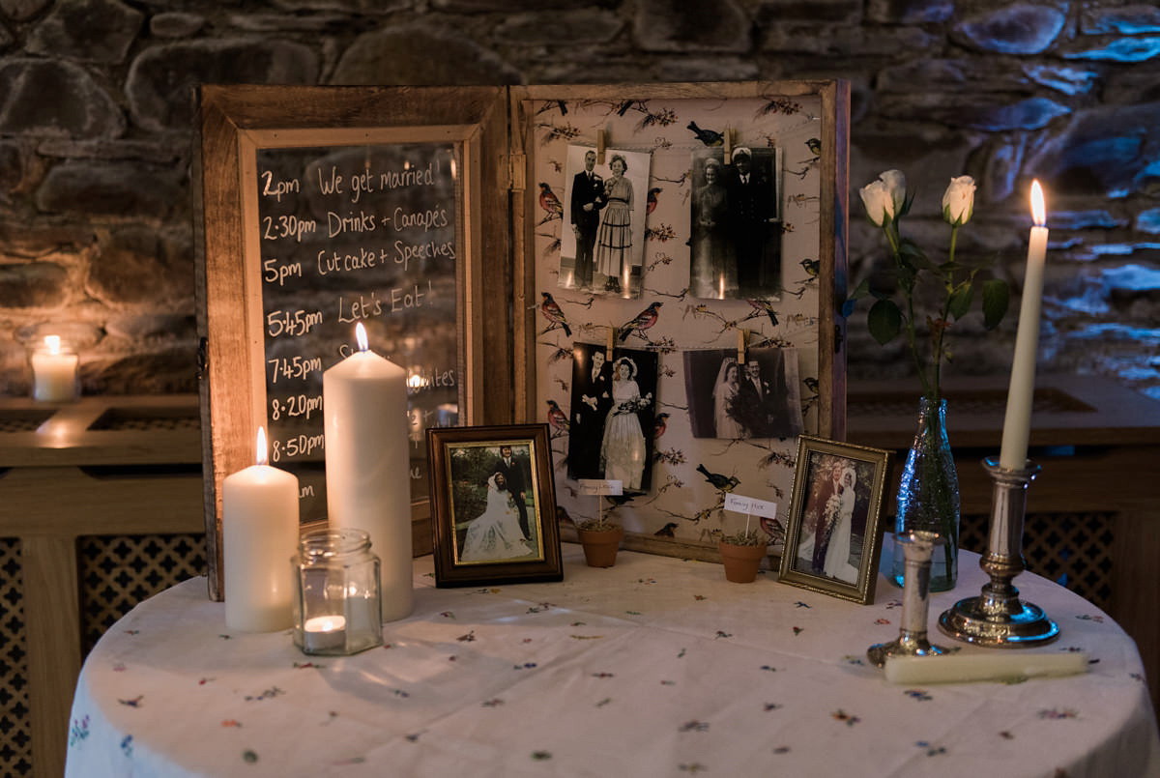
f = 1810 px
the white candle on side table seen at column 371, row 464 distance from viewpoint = 1.70 metres
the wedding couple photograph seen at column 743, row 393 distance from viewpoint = 1.86 metres
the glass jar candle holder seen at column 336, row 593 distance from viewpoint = 1.64 metres
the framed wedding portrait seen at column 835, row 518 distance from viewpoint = 1.76 metres
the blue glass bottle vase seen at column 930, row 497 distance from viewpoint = 1.77 metres
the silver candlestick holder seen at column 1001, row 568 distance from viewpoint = 1.65 metres
